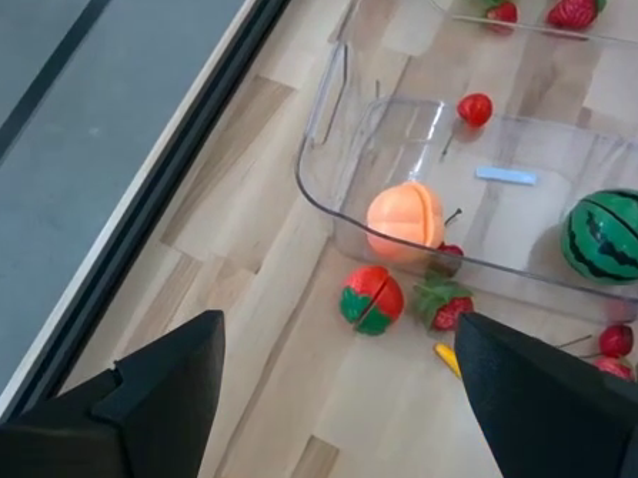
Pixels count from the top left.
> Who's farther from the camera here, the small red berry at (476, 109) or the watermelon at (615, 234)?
small red berry
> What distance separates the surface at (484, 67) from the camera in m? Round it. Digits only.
0.40
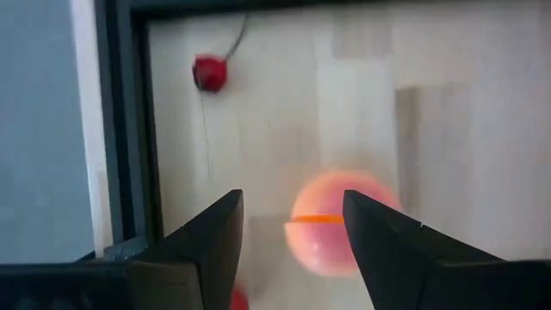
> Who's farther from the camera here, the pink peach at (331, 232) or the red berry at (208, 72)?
red berry
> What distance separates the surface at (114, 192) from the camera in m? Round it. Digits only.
0.15
